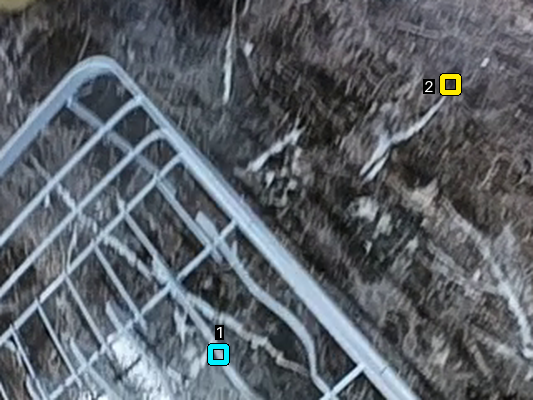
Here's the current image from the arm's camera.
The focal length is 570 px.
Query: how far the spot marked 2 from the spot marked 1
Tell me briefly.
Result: Somewhere around 21.2 cm.
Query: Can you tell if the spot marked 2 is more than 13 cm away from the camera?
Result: yes
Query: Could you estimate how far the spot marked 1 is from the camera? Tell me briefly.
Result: 32.7 cm, roughly.
